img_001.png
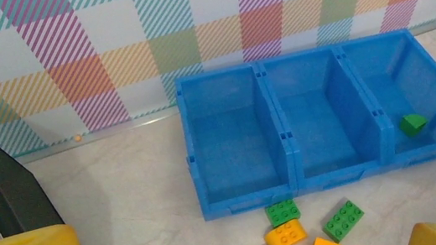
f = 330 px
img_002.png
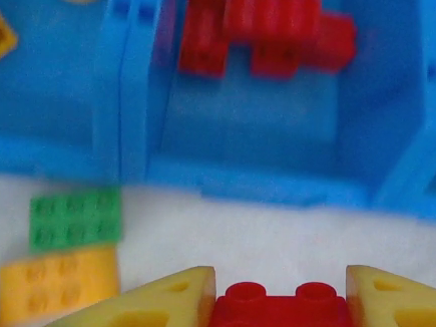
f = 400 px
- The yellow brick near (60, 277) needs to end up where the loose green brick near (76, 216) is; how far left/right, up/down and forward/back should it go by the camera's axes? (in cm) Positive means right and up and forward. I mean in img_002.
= (0.4, 3.2, 1.0)
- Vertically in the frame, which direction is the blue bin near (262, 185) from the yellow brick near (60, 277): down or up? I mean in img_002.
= up
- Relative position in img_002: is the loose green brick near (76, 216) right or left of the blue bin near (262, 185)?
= left
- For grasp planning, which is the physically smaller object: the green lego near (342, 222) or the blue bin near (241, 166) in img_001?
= green lego
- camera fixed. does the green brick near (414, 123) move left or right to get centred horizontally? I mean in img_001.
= left
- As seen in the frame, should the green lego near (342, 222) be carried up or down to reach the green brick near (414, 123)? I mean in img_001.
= up
